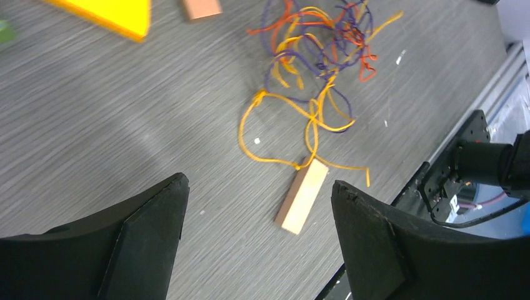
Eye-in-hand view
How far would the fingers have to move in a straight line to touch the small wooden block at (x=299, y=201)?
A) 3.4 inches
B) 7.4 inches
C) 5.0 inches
C
